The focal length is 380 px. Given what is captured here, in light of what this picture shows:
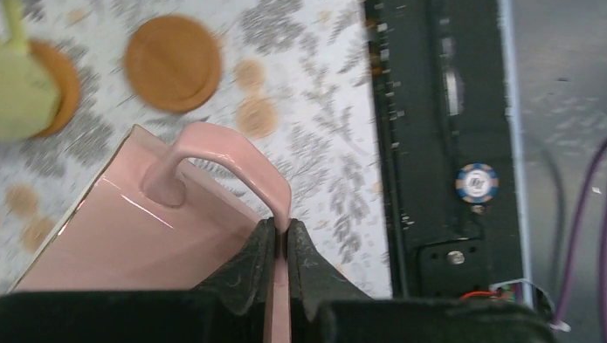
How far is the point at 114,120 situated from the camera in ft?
1.147

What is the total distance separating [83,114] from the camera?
34.7 cm

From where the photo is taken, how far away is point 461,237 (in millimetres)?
386

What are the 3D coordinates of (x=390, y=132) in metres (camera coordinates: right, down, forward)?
(0.085, -0.038, 0.375)

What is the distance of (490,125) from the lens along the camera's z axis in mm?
381

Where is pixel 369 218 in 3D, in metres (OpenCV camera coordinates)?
(0.066, 0.047, 0.379)

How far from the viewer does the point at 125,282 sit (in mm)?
120

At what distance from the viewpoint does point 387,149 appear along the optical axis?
1.232 feet

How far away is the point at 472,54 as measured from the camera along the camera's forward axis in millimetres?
376

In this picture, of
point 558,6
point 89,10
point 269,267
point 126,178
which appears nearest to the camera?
point 269,267

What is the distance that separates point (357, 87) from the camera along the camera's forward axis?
14.58 inches

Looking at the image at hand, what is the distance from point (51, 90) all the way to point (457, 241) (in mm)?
403

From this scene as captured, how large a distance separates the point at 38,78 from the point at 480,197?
16.18 inches

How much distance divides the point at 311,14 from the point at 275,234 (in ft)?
0.957

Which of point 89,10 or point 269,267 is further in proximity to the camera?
point 89,10

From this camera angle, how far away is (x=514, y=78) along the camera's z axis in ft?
1.253

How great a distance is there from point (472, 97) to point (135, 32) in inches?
12.92

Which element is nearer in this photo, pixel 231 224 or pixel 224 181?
pixel 231 224

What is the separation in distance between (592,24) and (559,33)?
35 millimetres

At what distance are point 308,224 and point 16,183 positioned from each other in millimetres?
285

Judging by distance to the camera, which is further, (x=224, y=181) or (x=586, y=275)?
(x=586, y=275)

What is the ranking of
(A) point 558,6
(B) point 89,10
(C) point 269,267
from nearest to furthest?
(C) point 269,267 → (B) point 89,10 → (A) point 558,6

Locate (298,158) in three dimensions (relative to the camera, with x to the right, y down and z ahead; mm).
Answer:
(-6, -13, 368)
